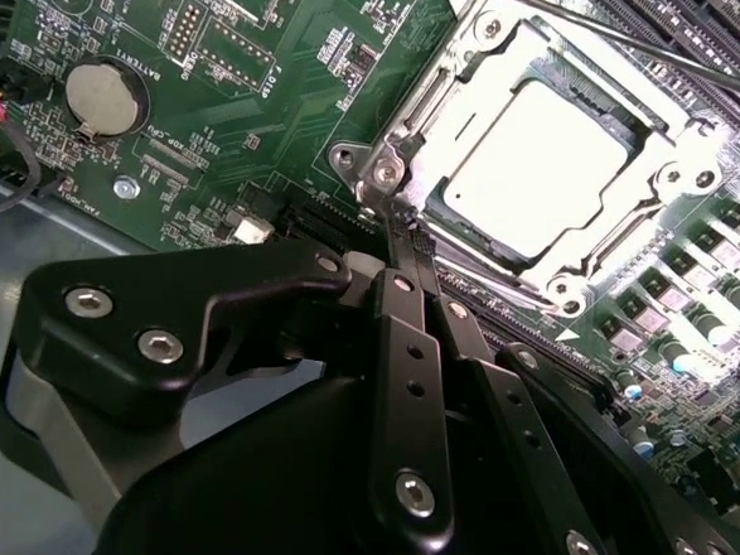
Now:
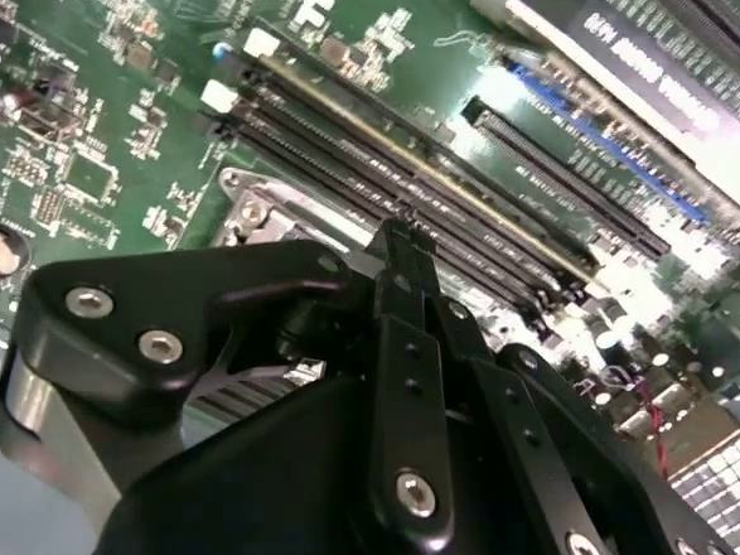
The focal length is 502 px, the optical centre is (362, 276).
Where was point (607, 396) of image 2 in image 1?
out of view
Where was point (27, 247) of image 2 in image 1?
[146, 96]
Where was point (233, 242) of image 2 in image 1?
[451, 78]
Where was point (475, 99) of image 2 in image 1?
out of view
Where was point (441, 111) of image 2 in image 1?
out of view
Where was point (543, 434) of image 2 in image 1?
on the gripper
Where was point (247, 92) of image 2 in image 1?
out of view
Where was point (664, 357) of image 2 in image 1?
out of view
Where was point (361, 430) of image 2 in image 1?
on the gripper
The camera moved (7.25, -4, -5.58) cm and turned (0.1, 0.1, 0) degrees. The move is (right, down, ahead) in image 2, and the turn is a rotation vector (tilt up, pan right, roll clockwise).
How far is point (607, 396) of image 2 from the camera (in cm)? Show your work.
In image 1: out of view, so can't triangulate
Depth ≈ 21.5 cm
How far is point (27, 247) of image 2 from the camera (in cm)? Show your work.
In image 1: (146, 96)
Lens distortion: small
Without the rotation = (146, 96) rotated by (-0.1, -0.1, 0) degrees = (145, 97)
Disparity in y = 97 − 247 = -150 px
Pixels from centre = 97 − 276 = -179 px
Depth = (focal length × move down − pixels from centre × move ahead) ÷ disparity = (502 × (-4) − (-179) × (-5.58)) ÷ (-150) = (-2008 − 998.82) ÷ (-150) = -3006.82 ÷ (-150) = 20.0 cm
